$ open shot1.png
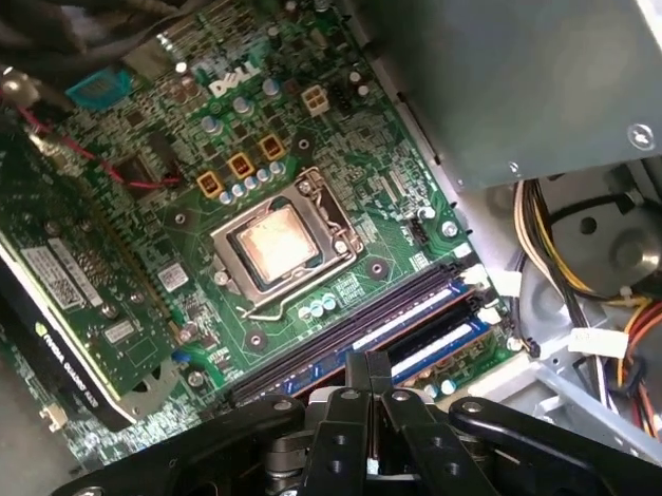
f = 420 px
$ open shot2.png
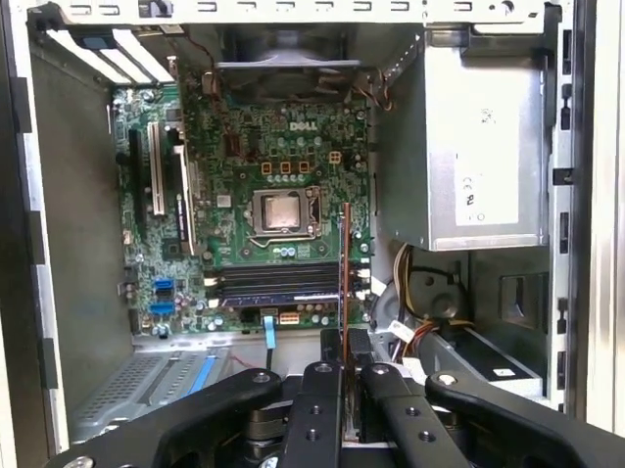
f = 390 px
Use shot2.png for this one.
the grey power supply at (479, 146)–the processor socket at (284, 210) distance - 7.6 inches
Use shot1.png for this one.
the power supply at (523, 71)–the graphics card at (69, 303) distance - 6.8 inches
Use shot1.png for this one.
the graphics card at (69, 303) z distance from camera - 6.1 inches
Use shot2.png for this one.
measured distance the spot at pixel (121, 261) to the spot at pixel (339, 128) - 9.9 inches
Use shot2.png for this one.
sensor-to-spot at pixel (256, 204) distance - 15.0 inches
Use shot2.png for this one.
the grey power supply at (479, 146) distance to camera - 9.8 inches
